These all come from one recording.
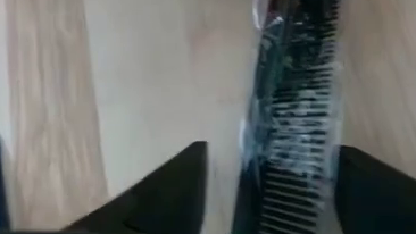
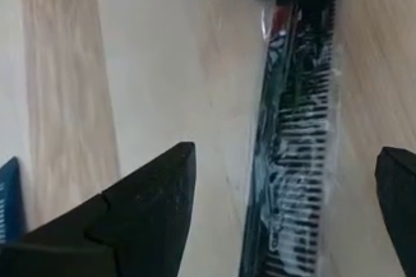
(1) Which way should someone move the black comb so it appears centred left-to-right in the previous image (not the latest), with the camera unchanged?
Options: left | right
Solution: left
